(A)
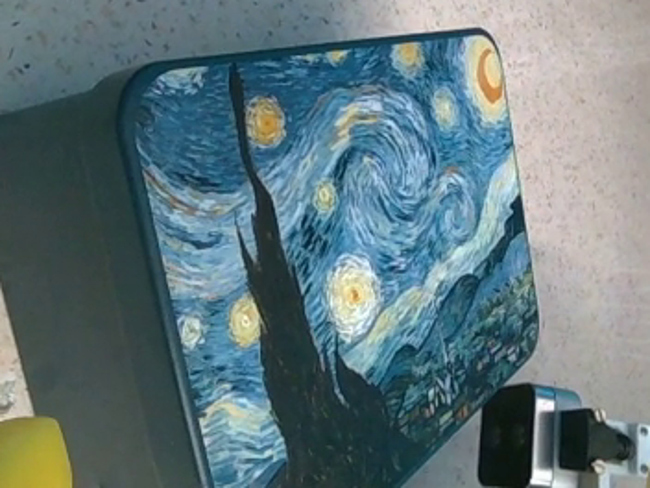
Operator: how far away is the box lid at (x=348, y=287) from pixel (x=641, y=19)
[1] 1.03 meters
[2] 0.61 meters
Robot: 2
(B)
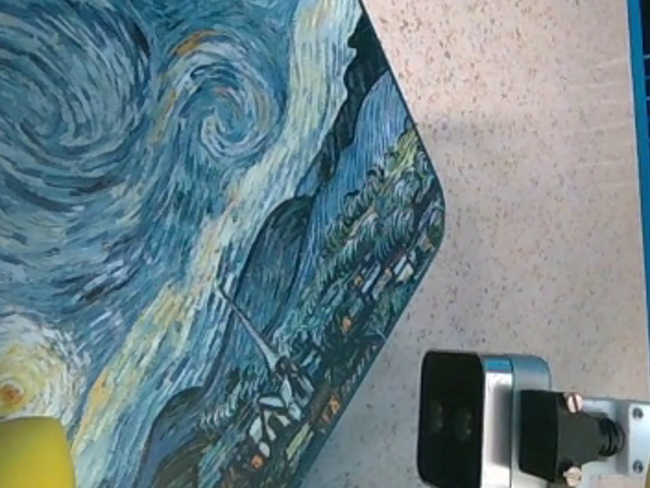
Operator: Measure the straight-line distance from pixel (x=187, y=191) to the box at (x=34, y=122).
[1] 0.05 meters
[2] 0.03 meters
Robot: 2
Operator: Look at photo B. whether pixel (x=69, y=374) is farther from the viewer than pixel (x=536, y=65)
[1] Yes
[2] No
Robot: 2
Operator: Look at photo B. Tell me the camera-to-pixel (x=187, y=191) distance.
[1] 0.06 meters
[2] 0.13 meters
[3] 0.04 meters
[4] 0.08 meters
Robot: 2
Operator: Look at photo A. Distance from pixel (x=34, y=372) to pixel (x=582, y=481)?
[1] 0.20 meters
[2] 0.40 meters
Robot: 1
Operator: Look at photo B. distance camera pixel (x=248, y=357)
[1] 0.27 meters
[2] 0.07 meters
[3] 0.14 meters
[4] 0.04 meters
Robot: 3
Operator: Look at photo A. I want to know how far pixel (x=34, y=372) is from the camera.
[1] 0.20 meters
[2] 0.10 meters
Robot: 1
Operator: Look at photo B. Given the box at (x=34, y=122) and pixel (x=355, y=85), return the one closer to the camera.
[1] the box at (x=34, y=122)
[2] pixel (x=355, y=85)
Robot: 1
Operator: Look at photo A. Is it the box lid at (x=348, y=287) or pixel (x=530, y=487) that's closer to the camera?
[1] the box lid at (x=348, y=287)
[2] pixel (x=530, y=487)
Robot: 1
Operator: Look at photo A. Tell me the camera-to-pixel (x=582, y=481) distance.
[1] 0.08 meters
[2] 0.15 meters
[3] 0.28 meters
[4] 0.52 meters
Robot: 3
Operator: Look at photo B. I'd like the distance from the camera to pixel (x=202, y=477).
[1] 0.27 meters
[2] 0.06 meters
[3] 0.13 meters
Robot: 3
